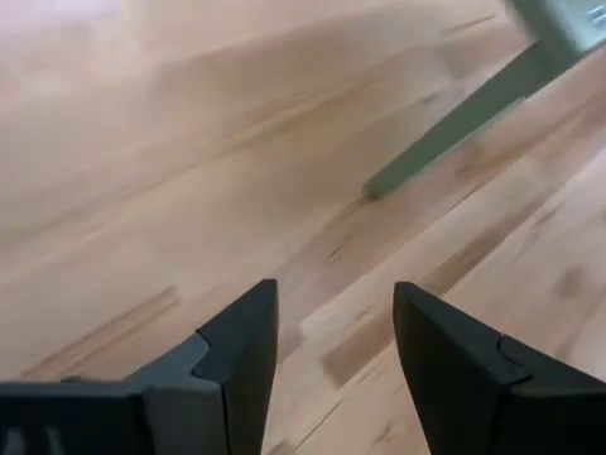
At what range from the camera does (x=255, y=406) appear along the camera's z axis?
0.077m

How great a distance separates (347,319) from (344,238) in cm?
5.3

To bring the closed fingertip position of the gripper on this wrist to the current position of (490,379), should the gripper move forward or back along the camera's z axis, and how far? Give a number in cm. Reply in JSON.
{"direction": "back", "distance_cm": 4.7}

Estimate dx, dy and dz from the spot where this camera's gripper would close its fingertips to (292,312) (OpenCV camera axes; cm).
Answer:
(-1.7, 3.1, 13.4)

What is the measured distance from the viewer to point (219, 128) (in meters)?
0.262

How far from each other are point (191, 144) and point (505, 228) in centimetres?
25.8

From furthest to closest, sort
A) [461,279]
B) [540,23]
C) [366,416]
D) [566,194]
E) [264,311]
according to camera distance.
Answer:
1. [566,194]
2. [461,279]
3. [366,416]
4. [540,23]
5. [264,311]

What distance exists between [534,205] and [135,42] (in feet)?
1.129

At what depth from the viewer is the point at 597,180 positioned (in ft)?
1.361

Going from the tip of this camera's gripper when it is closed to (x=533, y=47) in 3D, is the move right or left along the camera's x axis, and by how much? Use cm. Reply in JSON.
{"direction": "right", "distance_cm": 8.7}

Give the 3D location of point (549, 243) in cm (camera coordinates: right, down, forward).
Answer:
(21.7, 1.4, 35.5)

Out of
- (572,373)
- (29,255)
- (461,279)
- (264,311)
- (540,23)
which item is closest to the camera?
(572,373)

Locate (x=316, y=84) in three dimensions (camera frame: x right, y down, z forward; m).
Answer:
(0.010, -0.107, 0.305)

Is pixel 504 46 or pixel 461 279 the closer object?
pixel 461 279

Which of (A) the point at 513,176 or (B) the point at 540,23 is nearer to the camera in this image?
(B) the point at 540,23

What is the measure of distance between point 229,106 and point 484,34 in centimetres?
29.8

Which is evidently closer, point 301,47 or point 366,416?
point 366,416

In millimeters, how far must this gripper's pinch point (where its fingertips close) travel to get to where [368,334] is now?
160

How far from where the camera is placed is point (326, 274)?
0.260 meters

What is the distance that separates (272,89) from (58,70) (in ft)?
0.428

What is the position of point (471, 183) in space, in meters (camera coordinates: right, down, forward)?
(0.140, -0.036, 0.339)

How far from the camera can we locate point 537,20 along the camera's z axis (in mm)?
166

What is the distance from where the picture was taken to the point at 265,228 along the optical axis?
25.3 cm

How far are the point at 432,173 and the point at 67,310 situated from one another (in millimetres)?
265

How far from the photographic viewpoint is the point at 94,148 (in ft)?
0.747

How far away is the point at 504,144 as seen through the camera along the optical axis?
1.219ft

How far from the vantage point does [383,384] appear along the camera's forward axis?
0.252m
